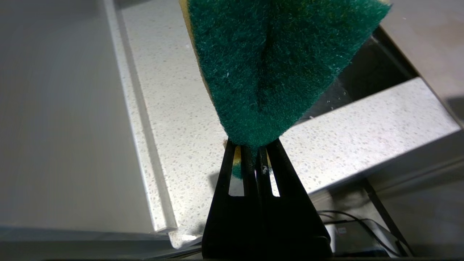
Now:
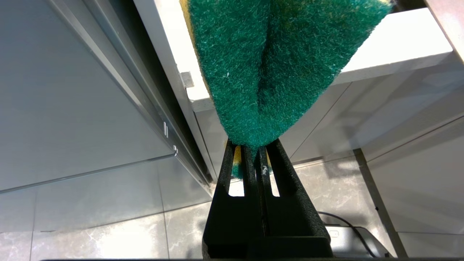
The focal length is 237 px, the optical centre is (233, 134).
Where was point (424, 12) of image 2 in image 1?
[418, 84]
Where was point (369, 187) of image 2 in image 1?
[384, 221]
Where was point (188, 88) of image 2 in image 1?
[171, 235]
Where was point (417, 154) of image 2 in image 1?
[429, 190]
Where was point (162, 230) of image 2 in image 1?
out of view
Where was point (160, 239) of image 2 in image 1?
out of view
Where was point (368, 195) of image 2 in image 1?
[385, 230]
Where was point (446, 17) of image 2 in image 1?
[442, 88]
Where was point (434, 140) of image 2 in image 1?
[445, 178]
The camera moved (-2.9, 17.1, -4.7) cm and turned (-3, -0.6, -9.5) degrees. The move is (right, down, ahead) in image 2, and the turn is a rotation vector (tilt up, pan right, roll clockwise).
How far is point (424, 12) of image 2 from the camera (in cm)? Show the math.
Same point in image 1: (418, 84)
Lens distortion: small
Without the rotation = (418, 84) rotated by (3, 0.6, 9.5) degrees = (431, 103)
Disparity in y = 103 - 12 = 91 px
Pixels from centre = 103 - 134 = -31 px
Depth = (focal length · move down - pixels from centre · move ahead) / disparity = (237 · 17.1 - (-31) · (-4.7)) / 91 = (4052.7 - 145.7) / 91 = 3907 / 91 = 42.9 cm
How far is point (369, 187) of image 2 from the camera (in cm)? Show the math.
Same point in image 1: (384, 221)
Lens distortion: small
Without the rotation = (384, 221) rotated by (3, 0.6, 9.5) degrees = (369, 231)
Disparity in y = 231 - 187 = 44 px
Pixels from centre = 231 - 134 = 97 px
Depth = (focal length · move down - pixels from centre · move ahead) / disparity = (237 · 17.1 - 97 · (-4.7)) / 44 = (4052.7 - (-455.9)) / 44 = 4508.6 / 44 = 102.5 cm
